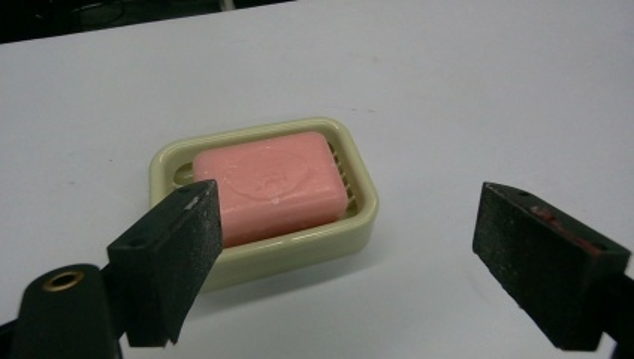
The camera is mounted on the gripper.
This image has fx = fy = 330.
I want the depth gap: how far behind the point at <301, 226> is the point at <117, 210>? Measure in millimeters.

33

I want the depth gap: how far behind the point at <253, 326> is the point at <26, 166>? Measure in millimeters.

46

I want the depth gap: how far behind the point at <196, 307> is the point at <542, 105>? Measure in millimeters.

112

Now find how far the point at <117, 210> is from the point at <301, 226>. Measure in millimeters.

122

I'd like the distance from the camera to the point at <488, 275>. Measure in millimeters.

194

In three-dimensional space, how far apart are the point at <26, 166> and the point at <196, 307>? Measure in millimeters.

158

